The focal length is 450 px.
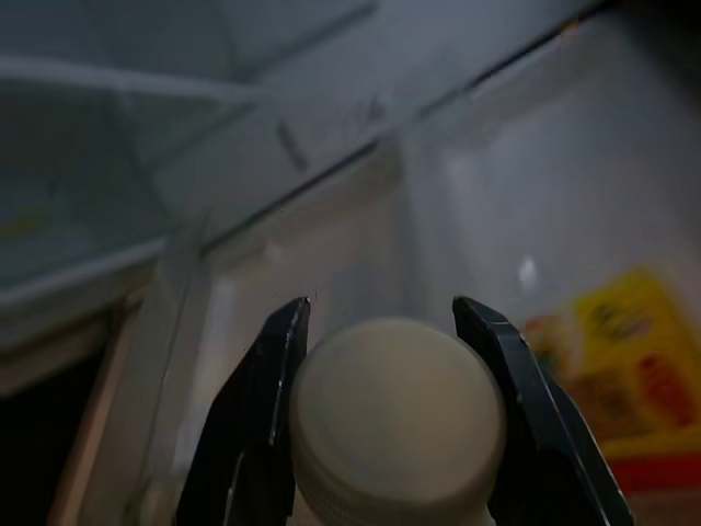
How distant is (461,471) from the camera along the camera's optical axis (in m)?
0.065

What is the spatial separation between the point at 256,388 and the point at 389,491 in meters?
0.027

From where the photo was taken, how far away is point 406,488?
0.064 metres

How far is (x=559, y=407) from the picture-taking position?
70 millimetres

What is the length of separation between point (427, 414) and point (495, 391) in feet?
0.043

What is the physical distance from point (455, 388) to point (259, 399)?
3.2 cm

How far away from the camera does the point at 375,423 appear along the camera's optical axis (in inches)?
2.77

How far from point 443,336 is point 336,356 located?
0.77 inches

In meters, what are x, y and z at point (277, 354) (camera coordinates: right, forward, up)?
(-0.014, 0.082, -0.017)

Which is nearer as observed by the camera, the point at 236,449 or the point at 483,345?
the point at 236,449

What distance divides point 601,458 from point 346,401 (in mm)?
39

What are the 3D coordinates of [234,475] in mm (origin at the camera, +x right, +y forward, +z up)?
(-16, 62, -30)

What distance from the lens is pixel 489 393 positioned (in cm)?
7.4

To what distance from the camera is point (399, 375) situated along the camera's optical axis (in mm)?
76

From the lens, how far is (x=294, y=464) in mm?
71

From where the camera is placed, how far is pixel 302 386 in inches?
2.97

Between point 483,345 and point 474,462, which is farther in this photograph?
point 483,345

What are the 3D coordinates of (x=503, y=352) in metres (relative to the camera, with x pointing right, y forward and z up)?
(0.027, 0.080, -0.016)

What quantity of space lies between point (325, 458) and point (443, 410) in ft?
0.066

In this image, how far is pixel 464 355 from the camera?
79mm
